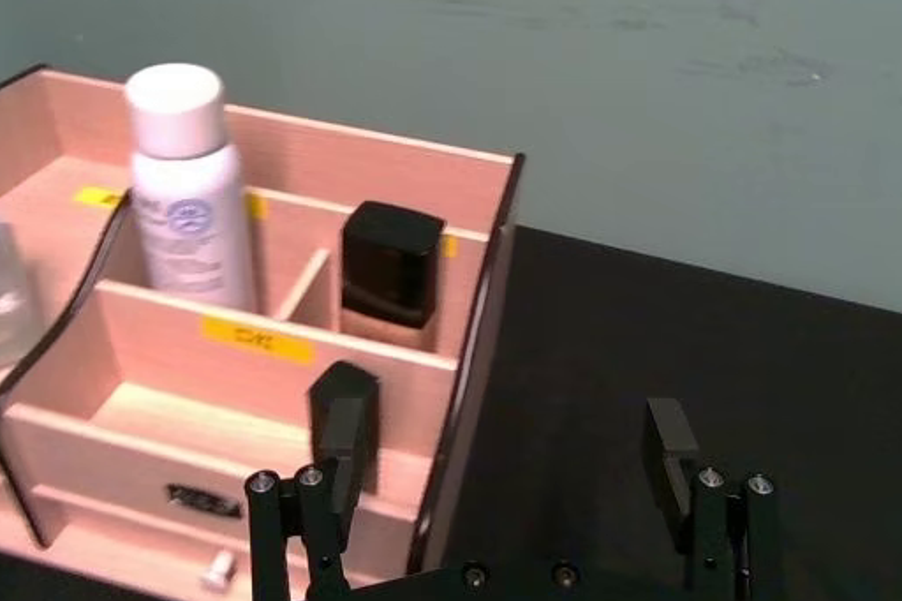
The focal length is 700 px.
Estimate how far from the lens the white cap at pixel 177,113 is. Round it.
26 centimetres, roughly.
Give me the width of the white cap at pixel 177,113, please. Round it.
About 3 centimetres.
